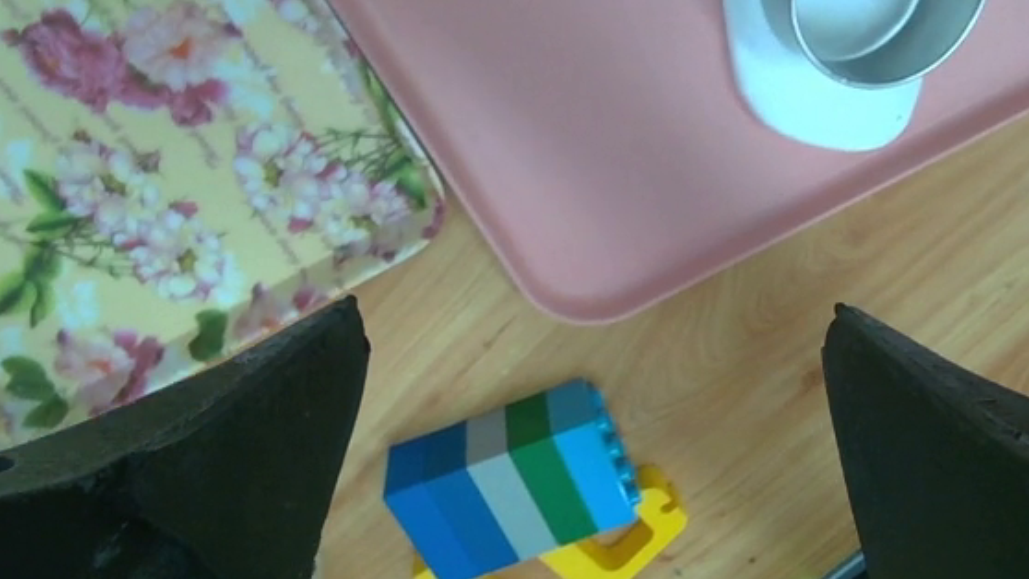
1. Determine whether the multicoloured brick block located at [508, 485] is down or up from the floral cloth located at [117, 166] in the image.
down
2. If the multicoloured brick block located at [508, 485] were picked up and set down at the floral cloth located at [117, 166], which way would it have moved across the image: left or right?
left
3. Would a 0.04 meters gap between the fingers be wide enough for the multicoloured brick block located at [508, 485]? Reply YES or NO.
NO.
